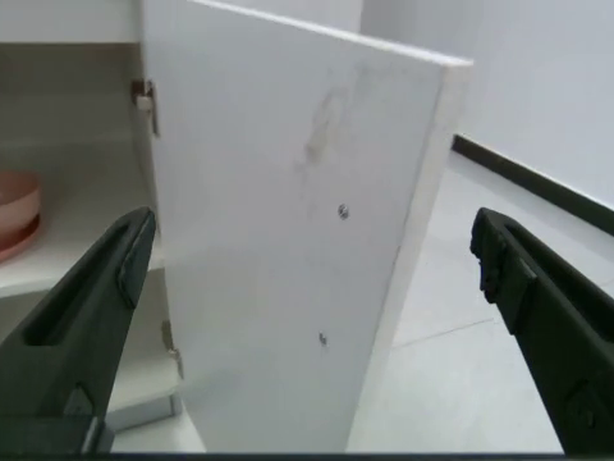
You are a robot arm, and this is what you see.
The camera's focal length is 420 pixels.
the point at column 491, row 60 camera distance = 1.77 meters.
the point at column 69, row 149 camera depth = 0.83 meters.
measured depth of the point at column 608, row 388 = 0.07 meters.
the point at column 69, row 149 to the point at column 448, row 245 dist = 1.09 meters.
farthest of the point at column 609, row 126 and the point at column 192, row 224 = The point at column 609, row 126.
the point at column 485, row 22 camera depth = 1.75 meters.
